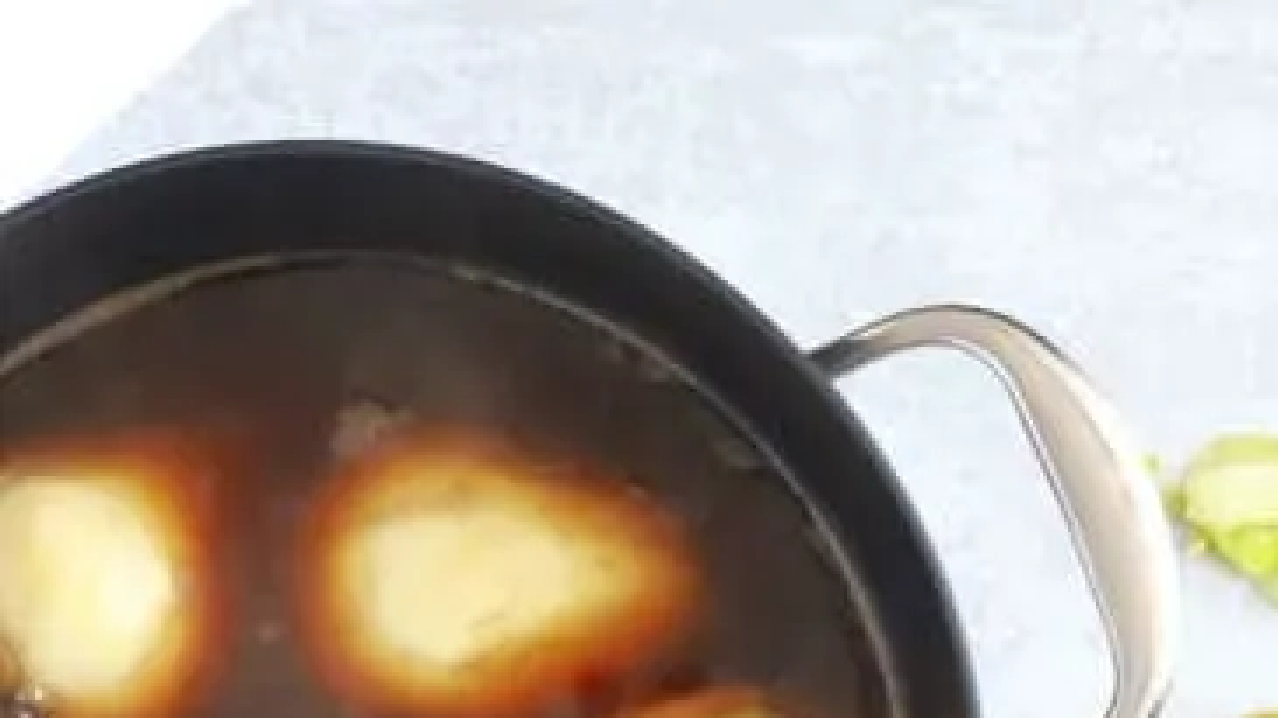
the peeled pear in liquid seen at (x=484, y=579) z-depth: 121.4cm
